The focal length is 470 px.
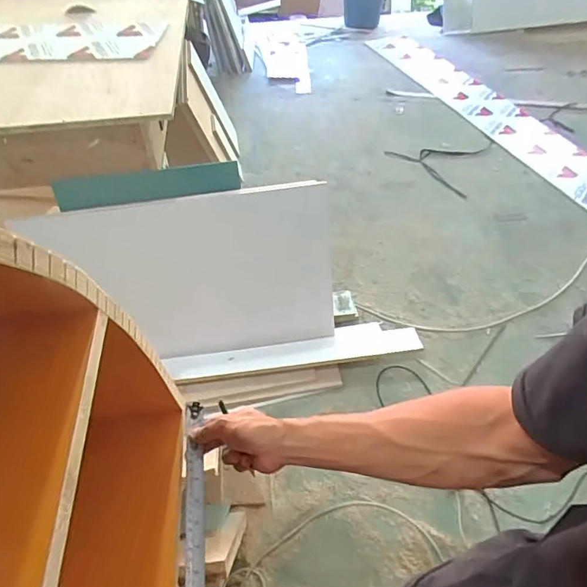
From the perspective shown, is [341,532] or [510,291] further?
[510,291]

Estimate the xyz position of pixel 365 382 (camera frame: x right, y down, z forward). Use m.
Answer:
(0.246, 0.305, 1.619)

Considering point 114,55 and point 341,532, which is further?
point 114,55

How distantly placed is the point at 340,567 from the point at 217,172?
1165 mm

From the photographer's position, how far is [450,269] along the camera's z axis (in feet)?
6.332

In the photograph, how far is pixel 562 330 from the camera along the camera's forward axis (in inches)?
67.54

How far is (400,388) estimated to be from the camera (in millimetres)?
1617

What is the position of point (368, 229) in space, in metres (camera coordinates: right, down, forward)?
(0.341, -0.290, 2.127)

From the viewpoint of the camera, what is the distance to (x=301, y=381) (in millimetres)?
1577

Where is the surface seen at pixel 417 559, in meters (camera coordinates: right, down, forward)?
(0.325, 0.695, 1.240)

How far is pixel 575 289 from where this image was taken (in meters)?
1.821

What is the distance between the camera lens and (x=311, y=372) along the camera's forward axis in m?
1.574

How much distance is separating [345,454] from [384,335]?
1.203 meters

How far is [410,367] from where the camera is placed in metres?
1.623

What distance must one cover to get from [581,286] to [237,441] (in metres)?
1.736

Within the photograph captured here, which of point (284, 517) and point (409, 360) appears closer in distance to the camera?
point (284, 517)

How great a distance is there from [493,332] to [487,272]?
29.0 centimetres

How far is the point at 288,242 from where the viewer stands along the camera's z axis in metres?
1.994

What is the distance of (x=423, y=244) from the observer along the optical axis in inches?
80.47

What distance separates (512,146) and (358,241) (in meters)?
1.072

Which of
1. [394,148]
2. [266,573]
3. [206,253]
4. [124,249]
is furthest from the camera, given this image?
[394,148]

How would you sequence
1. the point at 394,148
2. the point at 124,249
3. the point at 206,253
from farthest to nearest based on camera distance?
the point at 394,148, the point at 206,253, the point at 124,249

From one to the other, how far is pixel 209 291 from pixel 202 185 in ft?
1.698
